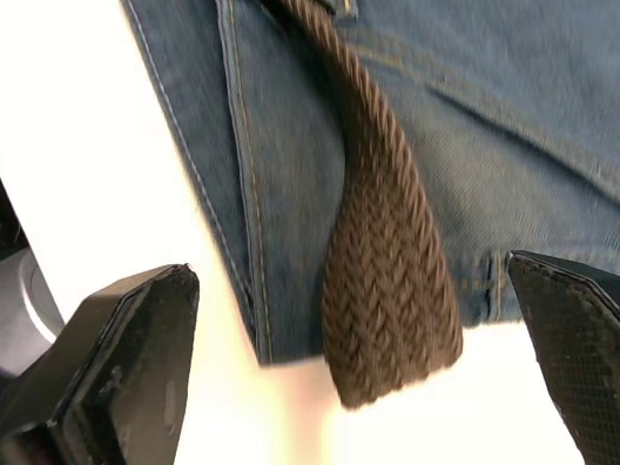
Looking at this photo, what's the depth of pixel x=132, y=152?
0.175 m, roughly.
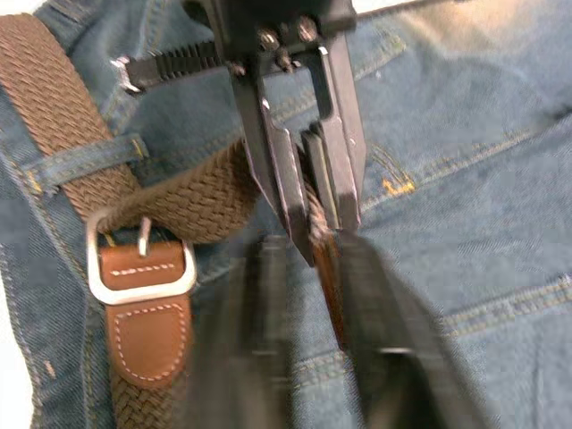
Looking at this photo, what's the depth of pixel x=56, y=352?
0.158 m, roughly.
